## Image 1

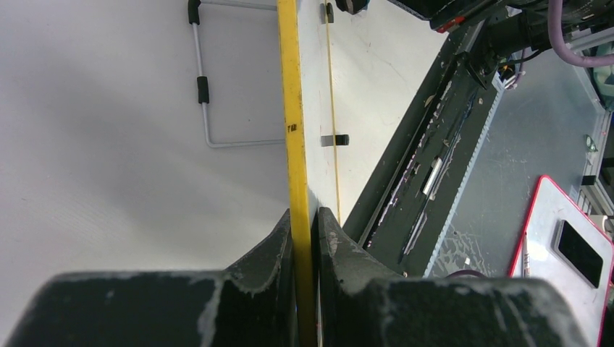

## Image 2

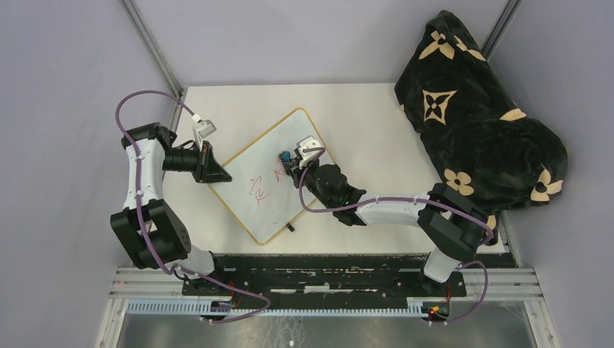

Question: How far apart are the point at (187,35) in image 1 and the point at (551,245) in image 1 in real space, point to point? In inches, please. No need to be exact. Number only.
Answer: 31

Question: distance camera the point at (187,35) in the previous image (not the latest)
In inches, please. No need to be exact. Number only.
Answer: 12

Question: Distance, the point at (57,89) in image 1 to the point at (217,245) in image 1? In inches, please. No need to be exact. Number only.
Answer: 8

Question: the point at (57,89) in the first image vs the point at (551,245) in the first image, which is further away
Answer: point at (551,245) in the first image

